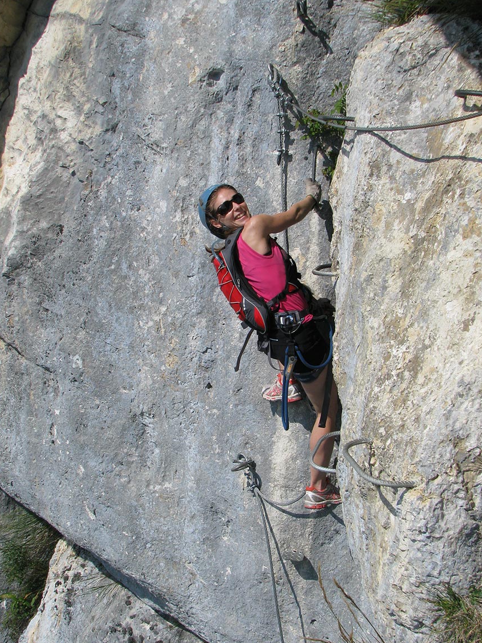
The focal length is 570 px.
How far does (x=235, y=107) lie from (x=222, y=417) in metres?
2.38

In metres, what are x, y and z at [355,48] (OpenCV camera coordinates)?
(0.81, -1.93, 3.98)

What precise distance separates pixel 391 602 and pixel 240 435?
1.69 metres

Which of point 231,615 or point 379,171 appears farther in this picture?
point 231,615

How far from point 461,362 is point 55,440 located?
393cm

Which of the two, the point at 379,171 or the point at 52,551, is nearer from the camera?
the point at 379,171

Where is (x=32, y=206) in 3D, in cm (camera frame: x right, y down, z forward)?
(-187, -104, 510)

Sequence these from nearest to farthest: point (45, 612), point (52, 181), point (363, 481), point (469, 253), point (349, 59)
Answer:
point (469, 253) < point (363, 481) < point (349, 59) < point (52, 181) < point (45, 612)

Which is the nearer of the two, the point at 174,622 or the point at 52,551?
the point at 174,622

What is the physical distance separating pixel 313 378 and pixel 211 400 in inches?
38.7

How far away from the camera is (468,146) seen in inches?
108

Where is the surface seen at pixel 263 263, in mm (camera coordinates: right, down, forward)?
(136, -353, 3463)

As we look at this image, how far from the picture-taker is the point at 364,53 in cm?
359

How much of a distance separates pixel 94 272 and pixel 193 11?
2212 millimetres

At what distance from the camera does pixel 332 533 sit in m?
4.24

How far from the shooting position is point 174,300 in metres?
4.53

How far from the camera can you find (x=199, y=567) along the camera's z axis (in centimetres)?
465

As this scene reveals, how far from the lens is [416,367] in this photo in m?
2.84

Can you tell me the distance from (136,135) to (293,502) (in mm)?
3138

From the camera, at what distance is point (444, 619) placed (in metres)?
2.85

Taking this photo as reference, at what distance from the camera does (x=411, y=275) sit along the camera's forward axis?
9.76 feet

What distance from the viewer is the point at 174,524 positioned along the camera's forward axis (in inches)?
186

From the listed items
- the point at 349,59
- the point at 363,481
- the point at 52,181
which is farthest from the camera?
the point at 52,181
